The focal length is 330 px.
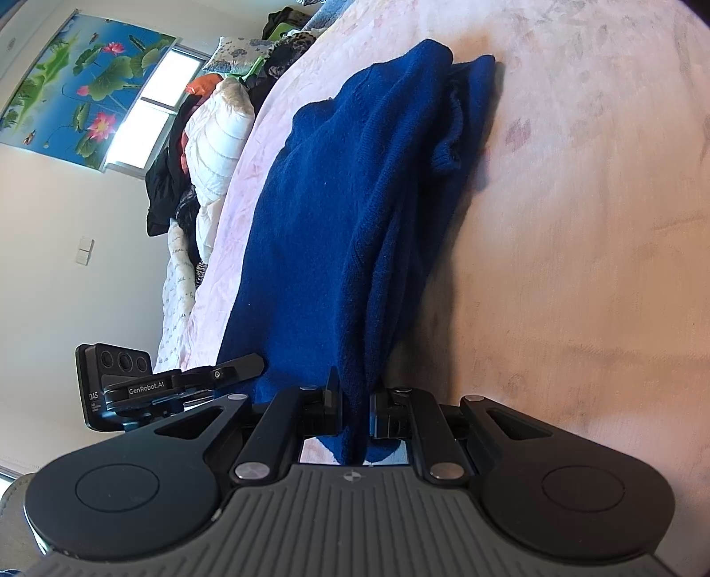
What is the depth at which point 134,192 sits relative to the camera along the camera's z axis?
176.9 centimetres

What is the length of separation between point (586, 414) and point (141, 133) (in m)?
2.536

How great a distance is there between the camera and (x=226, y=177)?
0.785 metres

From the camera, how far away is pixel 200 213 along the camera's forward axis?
2.694 ft

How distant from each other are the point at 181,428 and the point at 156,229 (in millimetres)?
1407

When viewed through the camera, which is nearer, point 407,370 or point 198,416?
point 198,416

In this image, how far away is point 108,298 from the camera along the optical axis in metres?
1.722

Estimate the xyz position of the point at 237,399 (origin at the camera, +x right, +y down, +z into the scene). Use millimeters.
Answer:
(-32, 29, 87)

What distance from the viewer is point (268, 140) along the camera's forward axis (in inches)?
20.69

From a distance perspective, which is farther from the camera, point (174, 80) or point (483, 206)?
point (174, 80)

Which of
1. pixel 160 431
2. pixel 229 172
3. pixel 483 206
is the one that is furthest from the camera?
pixel 229 172

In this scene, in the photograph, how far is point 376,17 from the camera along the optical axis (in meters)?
0.320

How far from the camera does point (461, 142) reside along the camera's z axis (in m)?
0.150

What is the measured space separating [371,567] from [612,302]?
0.105 meters

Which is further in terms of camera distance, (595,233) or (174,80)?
(174,80)

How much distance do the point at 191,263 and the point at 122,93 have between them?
1.801 metres

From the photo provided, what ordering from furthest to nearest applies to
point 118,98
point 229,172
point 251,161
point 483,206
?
1. point 118,98
2. point 229,172
3. point 251,161
4. point 483,206

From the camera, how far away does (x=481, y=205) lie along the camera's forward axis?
0.473 feet

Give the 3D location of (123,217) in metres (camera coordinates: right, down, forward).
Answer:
(-1.485, -0.517, 1.740)

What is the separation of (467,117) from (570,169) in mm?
65

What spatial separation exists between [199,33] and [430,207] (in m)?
2.920

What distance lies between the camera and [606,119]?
0.303ft

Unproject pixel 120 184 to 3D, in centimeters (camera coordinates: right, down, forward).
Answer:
(-151.7, -73.8, 170.3)
